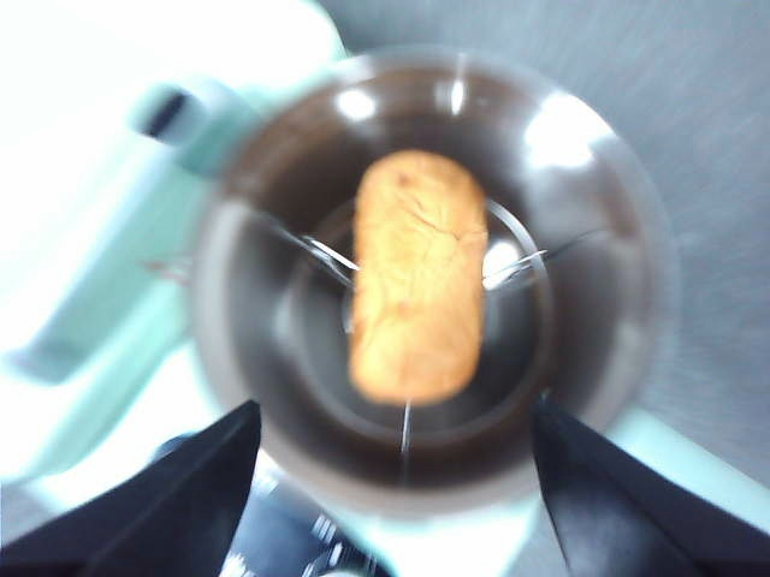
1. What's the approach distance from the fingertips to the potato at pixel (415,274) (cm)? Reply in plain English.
Along the tool axis, the potato at pixel (415,274) sits beyond the tool tip by 5.8 cm.
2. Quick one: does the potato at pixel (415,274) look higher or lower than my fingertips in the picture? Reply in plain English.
The potato at pixel (415,274) is higher in the picture.
